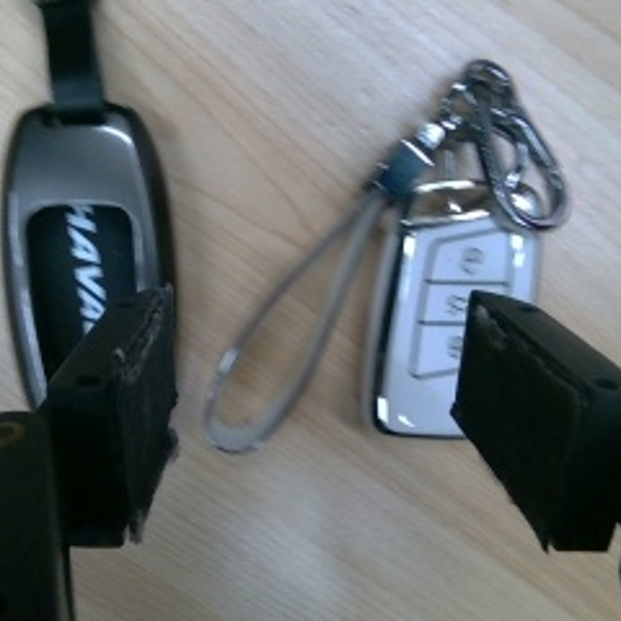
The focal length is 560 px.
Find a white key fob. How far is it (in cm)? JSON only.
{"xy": [443, 260], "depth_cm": 13.5}
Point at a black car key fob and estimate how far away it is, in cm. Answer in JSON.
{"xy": [86, 203], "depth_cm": 12.6}
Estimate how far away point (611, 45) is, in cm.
14.7
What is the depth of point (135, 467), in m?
0.077
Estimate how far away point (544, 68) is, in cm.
14.6
